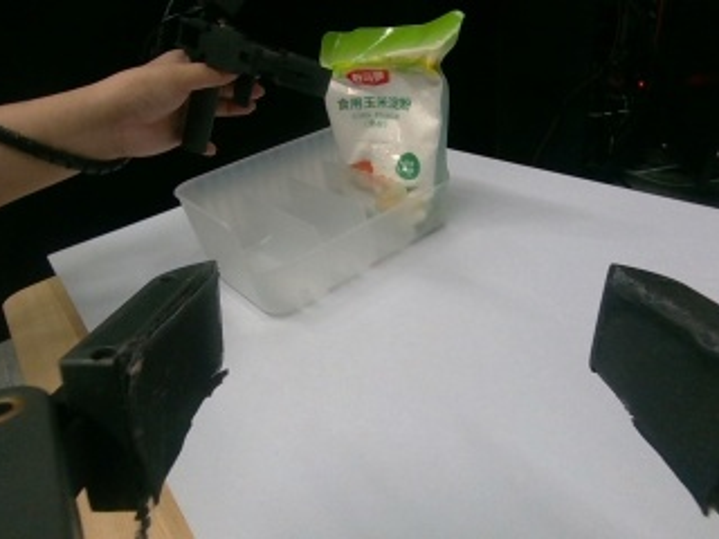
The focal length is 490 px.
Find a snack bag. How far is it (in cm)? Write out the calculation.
Position in the image: (387, 95)
Opposite edges: (331, 125), (447, 106)
Span in the image = √((447 - 331)² + (125 - 106)²) = 118 px
Actual span ≈ 11.4 cm
Distance = focal length · actual span / span in the image = 490 · 11.4 / 118 = 47.3 cm
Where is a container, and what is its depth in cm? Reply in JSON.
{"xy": [295, 230], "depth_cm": 42.3}
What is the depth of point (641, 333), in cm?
8.3
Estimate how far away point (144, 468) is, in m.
0.068
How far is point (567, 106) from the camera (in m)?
1.608
